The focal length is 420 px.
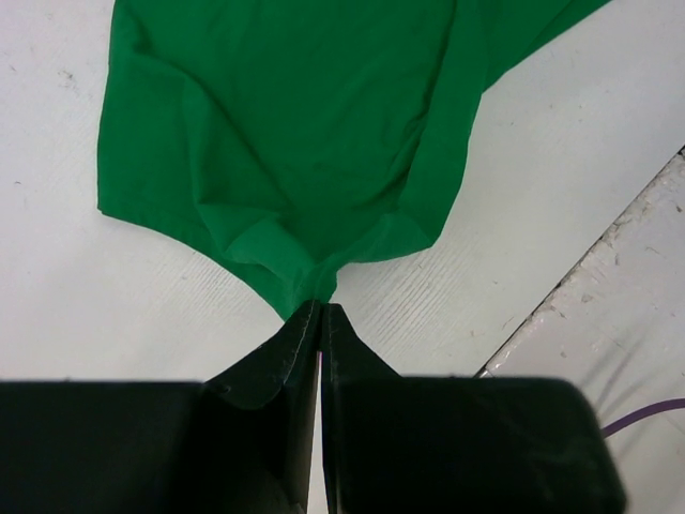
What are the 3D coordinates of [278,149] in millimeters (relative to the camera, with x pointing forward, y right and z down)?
(336, -48, -92)

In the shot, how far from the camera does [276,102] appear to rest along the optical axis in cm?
33.4

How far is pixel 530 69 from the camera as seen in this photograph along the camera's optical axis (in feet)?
1.110

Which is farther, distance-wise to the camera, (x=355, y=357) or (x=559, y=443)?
(x=355, y=357)

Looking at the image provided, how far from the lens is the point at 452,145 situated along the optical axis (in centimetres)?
33.0

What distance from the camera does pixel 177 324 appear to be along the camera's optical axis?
0.349 m

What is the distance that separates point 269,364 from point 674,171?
406mm

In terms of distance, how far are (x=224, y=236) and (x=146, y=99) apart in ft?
0.427

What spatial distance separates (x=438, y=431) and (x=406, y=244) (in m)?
0.291

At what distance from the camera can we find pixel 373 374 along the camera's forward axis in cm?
8.3

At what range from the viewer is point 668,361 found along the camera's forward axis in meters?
0.361

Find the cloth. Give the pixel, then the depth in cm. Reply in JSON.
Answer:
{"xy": [310, 139], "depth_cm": 33.7}

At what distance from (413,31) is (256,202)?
0.607 feet

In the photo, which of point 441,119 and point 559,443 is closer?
point 559,443

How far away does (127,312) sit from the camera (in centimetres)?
34.7

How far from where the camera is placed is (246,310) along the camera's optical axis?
1.146ft

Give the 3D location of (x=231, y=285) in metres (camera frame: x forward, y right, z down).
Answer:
(0.348, -0.088, 0.018)

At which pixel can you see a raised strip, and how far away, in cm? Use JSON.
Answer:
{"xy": [641, 268], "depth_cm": 35.4}
